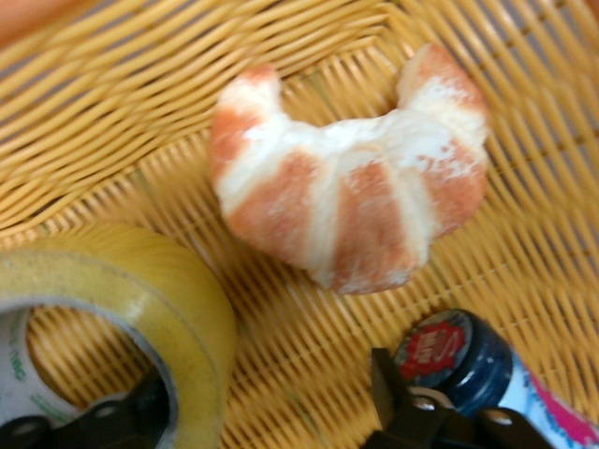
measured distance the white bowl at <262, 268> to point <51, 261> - white bowl not found
the croissant at <351, 187> camera range - 12cm
